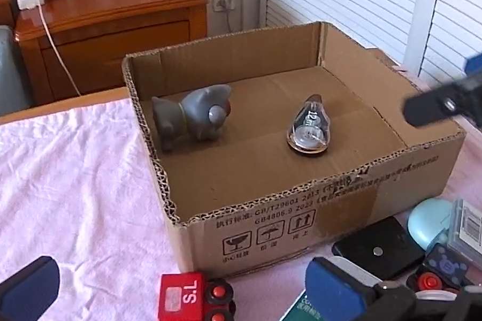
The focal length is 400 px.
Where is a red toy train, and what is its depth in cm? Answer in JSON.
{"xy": [194, 308], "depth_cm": 24.4}
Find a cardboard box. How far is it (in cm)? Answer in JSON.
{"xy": [281, 195], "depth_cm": 24.1}
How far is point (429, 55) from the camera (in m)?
0.639
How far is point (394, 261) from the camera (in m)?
0.273
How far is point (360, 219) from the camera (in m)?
0.289
